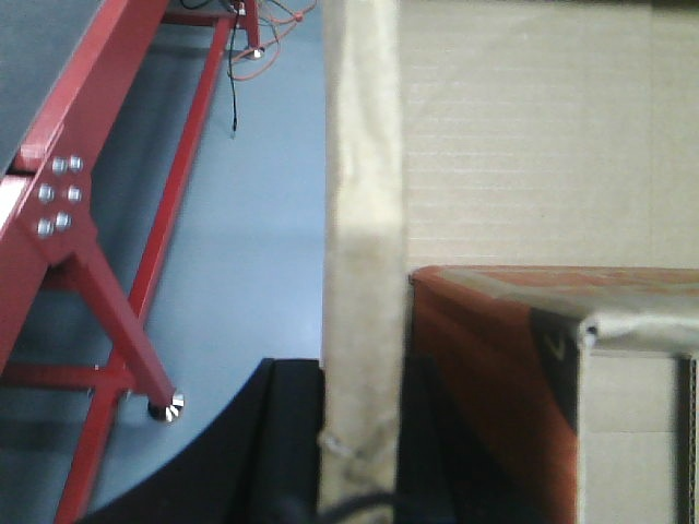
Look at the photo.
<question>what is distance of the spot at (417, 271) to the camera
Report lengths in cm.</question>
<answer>25.3</answer>
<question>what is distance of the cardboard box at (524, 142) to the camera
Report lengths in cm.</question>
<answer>27.5</answer>
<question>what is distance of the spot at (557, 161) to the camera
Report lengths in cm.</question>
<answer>27.4</answer>
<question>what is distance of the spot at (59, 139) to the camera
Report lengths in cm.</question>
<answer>63.4</answer>
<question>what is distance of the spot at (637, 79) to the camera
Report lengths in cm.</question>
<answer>28.0</answer>
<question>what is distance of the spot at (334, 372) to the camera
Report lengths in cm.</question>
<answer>9.0</answer>
